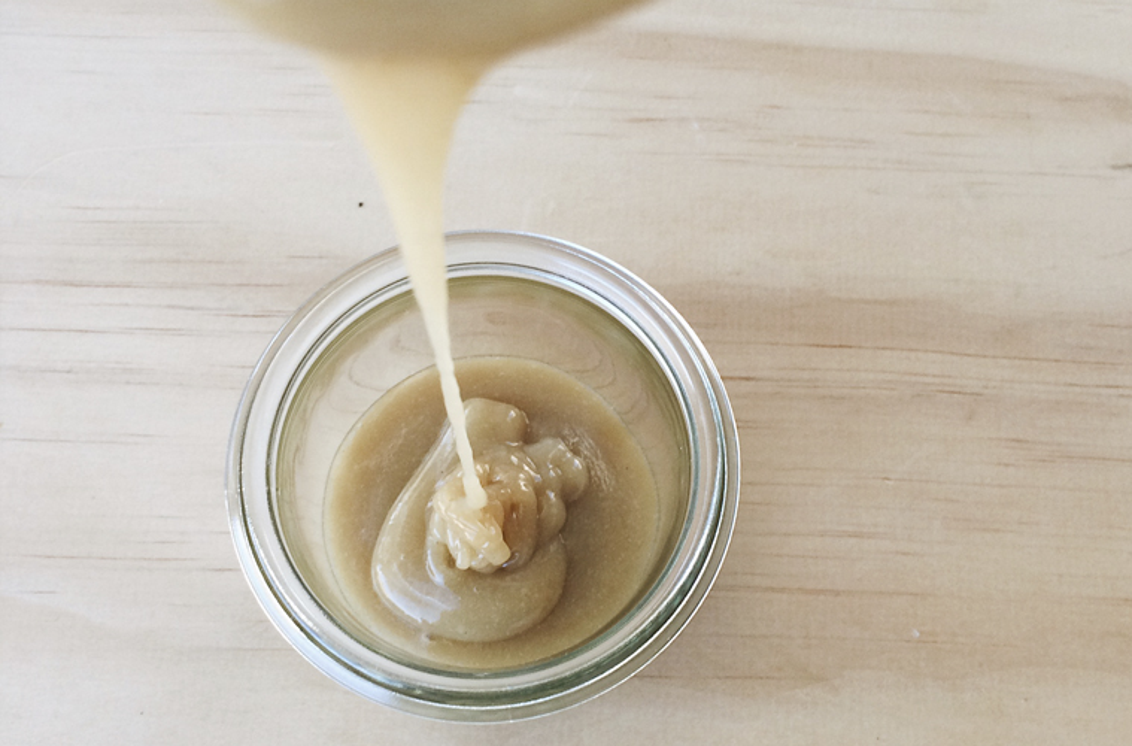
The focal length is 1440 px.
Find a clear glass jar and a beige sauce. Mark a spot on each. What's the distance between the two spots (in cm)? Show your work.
Clear glass jar: pixel (482, 323), depth ≈ 28.2 cm
Beige sauce: pixel (585, 534), depth ≈ 26.4 cm
Difference across the image ≈ 4.4 cm
Depth difference = 28.2 - 26.4 = 1.8 cm
Straight-line distance = sqrt(difference across the image^2 + depth difference^2) = sqrt(4.4^2 + 1.8^2) = 4.8 cm
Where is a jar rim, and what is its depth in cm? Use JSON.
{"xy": [543, 675], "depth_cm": 24.1}
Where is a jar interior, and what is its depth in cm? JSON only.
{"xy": [475, 333], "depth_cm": 28.3}
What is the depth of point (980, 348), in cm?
29.2
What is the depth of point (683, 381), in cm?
26.5
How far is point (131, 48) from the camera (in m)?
0.316
